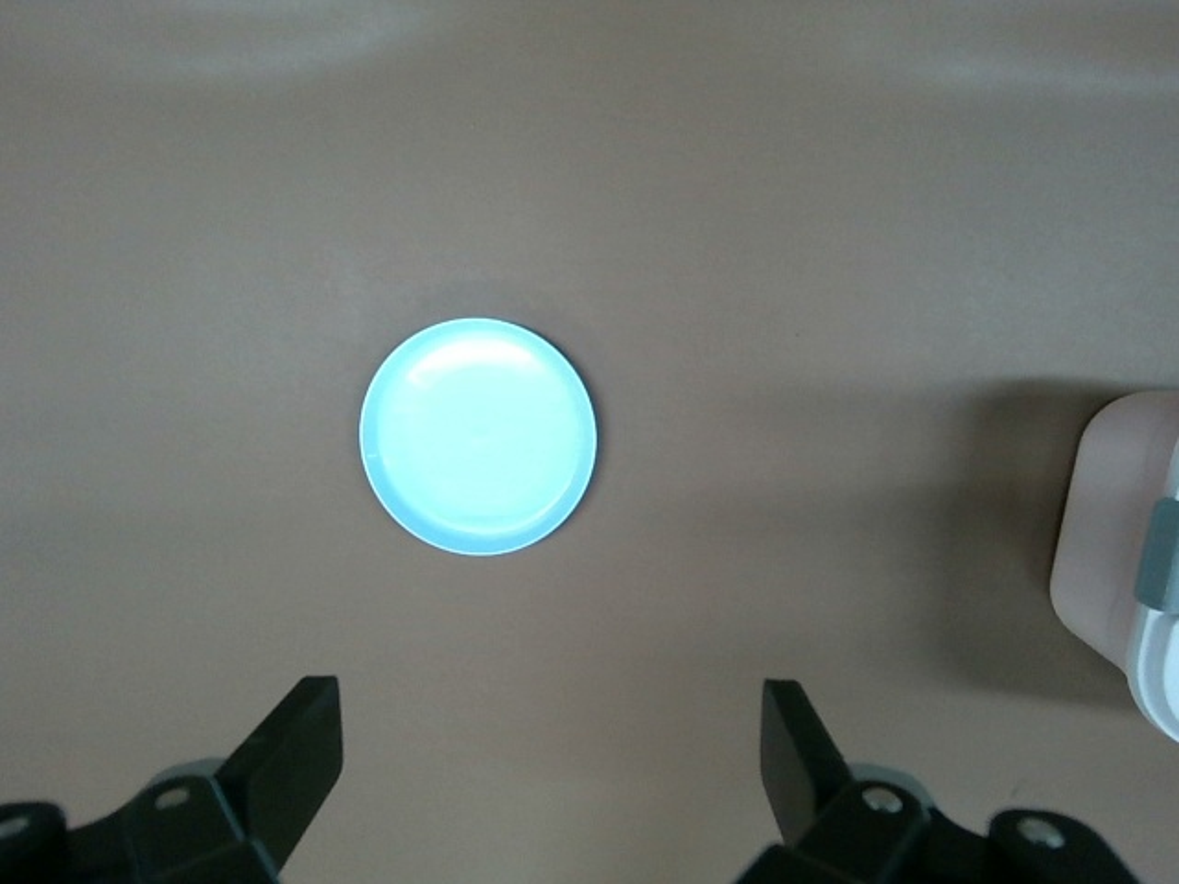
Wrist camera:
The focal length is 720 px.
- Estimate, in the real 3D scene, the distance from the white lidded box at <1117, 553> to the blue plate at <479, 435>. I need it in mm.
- 453 millimeters
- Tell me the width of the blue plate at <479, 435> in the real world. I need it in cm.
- 18.8 centimeters
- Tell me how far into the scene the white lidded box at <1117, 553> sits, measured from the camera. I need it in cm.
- 46.2 centimeters
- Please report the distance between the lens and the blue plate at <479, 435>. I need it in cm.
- 57.0 centimeters
